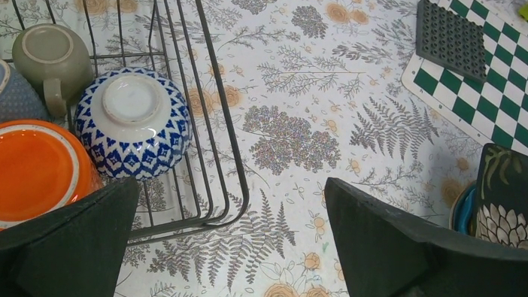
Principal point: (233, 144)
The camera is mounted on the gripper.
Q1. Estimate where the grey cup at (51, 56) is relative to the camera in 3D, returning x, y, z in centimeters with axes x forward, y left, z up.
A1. (27.7, 15.7, 7.6)

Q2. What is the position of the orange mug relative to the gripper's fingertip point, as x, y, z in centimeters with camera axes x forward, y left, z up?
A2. (6.1, 13.6, 0.1)

